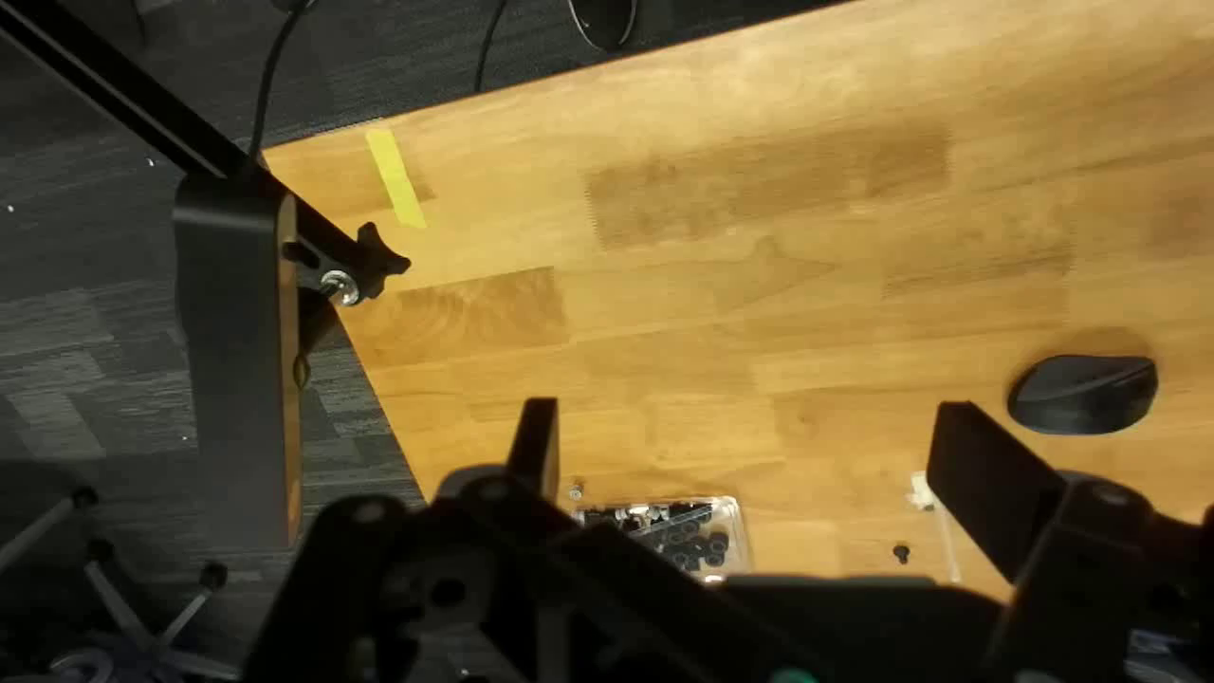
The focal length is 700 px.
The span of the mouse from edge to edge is 0.06 m.
